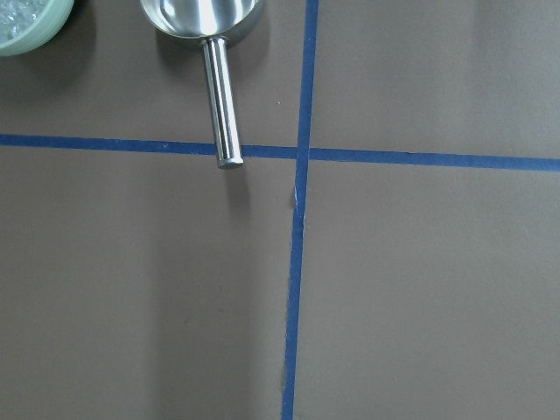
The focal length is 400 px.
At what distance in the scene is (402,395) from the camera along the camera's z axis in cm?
34.3

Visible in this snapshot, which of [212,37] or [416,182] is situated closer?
[212,37]

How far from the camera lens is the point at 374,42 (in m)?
0.335

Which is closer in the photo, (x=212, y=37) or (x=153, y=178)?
(x=212, y=37)

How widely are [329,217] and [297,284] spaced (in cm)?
6.4

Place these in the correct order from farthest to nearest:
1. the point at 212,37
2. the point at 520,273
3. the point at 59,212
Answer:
the point at 59,212
the point at 520,273
the point at 212,37

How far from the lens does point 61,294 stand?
1.177 feet

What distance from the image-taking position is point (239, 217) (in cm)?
34.7

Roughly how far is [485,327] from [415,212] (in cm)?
11.3

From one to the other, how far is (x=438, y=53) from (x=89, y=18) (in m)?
0.298

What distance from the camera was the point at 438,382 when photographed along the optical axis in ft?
1.119

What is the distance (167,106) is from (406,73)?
0.203m

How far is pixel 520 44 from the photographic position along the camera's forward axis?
328 millimetres

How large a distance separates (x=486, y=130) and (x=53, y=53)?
374mm

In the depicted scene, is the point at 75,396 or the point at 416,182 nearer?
the point at 416,182

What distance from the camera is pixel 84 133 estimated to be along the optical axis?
0.353 meters

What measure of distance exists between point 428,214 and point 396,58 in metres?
0.132

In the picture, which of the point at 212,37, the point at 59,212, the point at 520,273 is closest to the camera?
the point at 212,37

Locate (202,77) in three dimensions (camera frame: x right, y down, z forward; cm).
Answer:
(-6.7, -11.2, 34.5)

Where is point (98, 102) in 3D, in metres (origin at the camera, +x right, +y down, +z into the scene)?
(-0.158, -0.092, 0.351)

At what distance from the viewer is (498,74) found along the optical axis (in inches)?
12.98

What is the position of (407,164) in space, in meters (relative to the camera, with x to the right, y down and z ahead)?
(0.105, -0.037, 0.336)

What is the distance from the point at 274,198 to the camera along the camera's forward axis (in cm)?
34.4
